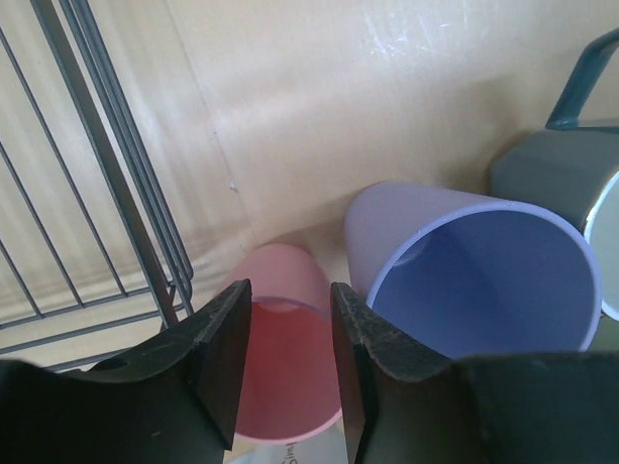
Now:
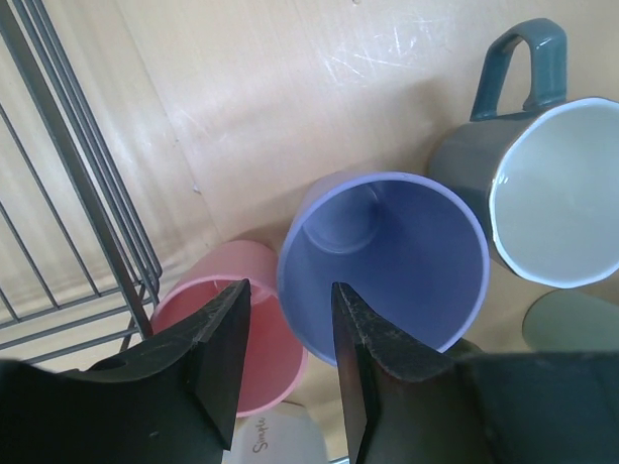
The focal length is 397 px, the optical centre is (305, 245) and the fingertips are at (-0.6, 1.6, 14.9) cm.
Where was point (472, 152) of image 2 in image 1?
[558, 169]
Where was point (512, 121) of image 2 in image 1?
[615, 136]
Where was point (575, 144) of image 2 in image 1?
out of view
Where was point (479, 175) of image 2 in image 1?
[571, 197]
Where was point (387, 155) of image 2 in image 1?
[443, 158]
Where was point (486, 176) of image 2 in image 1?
[582, 200]
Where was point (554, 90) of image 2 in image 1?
out of view
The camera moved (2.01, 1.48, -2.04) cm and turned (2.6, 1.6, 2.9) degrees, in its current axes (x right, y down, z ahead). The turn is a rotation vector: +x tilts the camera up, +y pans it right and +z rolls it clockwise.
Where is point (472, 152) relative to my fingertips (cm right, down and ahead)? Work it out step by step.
Match in image 1: (558, 169)
Lens distortion: small
Corrected for the turn = (558, 169) rotated by (-2.6, -1.6, -2.9) degrees = (537, 177)
Disparity in x = 537 - 472 = 65 px
Pixels from centre = 537 - 305 = 232 px
Depth = (focal length * move right - pixels from centre * move ahead) / disparity = (397 * 2.01 - 232 * (-2.04)) / 65 = (797.97 - (-473.28)) / 65 = 1271.25 / 65 = 19.6 cm
Right of the camera = (x - centre x) * depth / focal length = (472 - 305) * 19.6 / 397 = 8.2 cm
Down from the camera = (y - centre y) * depth / focal length = (152 - 245) * 19.6 / 397 = -4.6 cm
From the fingertips = (right, down, depth) - fingertips = (8.2, -4.6, 19.6) - (-0.6, 1.6, 14.9) = (8.8, -6.2, 4.7) cm
Between the fingers? no
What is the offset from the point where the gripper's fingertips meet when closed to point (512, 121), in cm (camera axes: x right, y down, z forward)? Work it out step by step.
Match in image 1: (615, 136)
Lens distortion: small
Corrected for the turn = (615, 136) rotated by (-2.6, -1.6, -2.9) degrees = (589, 142)
Disparity in x = 589 - 512 = 77 px
Pixels from centre = 589 - 305 = 284 px
Depth = (focal length * move right - pixels from centre * move ahead) / disparity = (397 * 2.01 - 284 * (-2.04)) / 77 = (797.97 - (-579.36)) / 77 = 1377.33 / 77 = 17.9 cm
Right of the camera = (x - centre x) * depth / focal length = (512 - 305) * 17.9 / 397 = 9.3 cm
Down from the camera = (y - centre y) * depth / focal length = (121 - 245) * 17.9 / 397 = -5.6 cm
From the fingertips = (right, down, depth) - fingertips = (9.3, -5.6, 17.9) - (-0.6, 1.6, 14.9) = (9.9, -7.2, 3.0) cm
Between the fingers? no
